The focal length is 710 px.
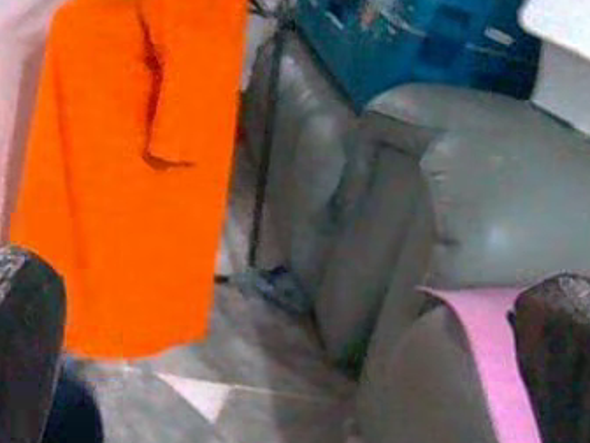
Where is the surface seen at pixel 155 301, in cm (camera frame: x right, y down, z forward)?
(-18.3, 10.5, 91.9)

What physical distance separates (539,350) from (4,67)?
738 mm

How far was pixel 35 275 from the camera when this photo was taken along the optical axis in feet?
0.29

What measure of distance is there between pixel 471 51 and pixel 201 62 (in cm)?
47.1

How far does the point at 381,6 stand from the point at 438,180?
381 millimetres

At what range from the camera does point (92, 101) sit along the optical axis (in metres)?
0.74

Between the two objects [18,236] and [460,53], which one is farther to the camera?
[460,53]

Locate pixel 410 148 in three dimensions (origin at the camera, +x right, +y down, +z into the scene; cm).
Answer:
(15.3, -9.6, 99.1)

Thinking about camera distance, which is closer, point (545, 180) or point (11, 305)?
point (11, 305)

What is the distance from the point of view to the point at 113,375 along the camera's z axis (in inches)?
44.27

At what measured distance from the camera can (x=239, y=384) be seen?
1174 mm

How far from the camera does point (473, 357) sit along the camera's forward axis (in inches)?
29.36

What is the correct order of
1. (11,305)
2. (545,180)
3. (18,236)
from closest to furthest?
(11,305) < (18,236) < (545,180)

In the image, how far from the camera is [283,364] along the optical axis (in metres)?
1.24

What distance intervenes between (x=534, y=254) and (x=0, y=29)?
635 mm

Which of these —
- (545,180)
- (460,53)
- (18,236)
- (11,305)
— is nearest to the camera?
(11,305)

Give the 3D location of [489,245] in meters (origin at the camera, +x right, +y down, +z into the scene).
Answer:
(0.220, 0.029, 0.839)

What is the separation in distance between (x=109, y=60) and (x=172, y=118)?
10.3 centimetres

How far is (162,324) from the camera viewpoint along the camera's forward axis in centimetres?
95.7

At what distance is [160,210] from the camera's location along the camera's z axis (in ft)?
2.83

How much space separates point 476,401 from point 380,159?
0.45 metres

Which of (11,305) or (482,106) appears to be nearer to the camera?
(11,305)

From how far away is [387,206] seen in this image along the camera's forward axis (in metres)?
1.04
